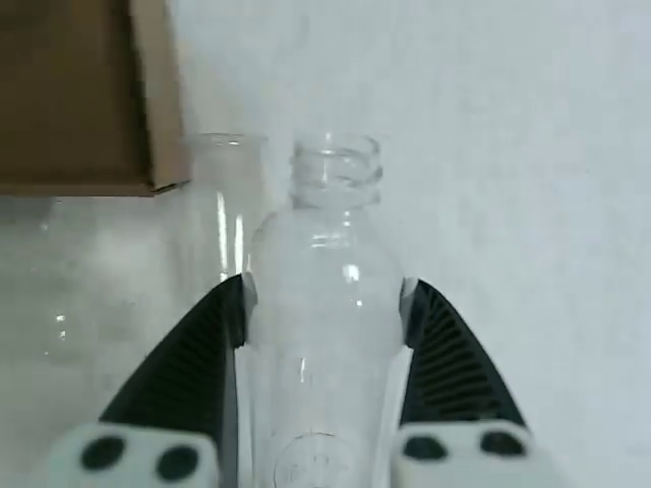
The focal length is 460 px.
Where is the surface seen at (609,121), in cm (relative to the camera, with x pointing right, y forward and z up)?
(13.5, 21.5, 5.4)

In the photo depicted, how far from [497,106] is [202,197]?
5.76 inches

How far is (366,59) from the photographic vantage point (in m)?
0.212

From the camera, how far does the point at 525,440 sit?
0.077m

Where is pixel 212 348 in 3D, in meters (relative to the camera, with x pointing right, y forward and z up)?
(-0.024, 0.105, -0.025)

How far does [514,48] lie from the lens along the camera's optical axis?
0.686ft

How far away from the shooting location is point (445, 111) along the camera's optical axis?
0.708 feet

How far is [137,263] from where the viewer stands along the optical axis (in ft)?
0.772

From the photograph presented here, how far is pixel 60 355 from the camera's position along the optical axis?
0.247 meters

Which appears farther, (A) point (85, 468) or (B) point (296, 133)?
(B) point (296, 133)

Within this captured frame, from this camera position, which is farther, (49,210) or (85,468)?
(49,210)

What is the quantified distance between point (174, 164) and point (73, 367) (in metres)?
0.130

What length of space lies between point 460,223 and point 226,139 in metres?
0.121

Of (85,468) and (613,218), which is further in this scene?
(613,218)

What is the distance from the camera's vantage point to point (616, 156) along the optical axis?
0.716ft

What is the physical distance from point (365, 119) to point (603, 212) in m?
0.124

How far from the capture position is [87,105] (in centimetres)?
22.2

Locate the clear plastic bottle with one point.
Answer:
(336, 164)
